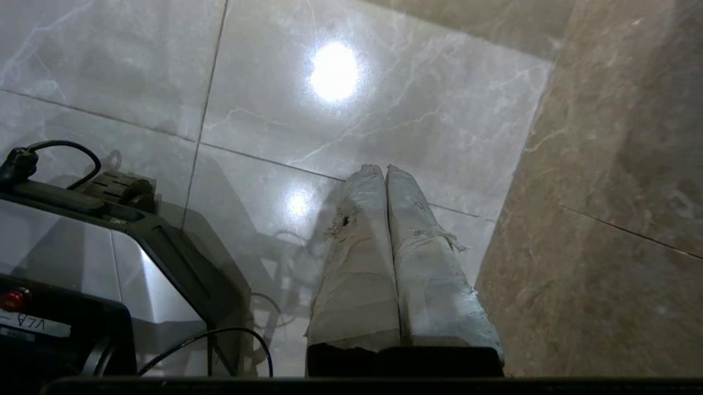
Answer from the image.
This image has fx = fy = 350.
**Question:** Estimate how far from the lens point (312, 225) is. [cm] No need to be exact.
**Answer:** 65 centimetres.

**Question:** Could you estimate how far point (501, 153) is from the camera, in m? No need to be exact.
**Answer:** 0.65 metres.

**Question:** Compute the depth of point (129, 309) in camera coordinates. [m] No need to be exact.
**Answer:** 0.42 metres.

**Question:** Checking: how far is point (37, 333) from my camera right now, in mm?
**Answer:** 418 millimetres.

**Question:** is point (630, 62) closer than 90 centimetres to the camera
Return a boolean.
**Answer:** True

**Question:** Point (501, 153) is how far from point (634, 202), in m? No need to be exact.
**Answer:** 0.27 metres.

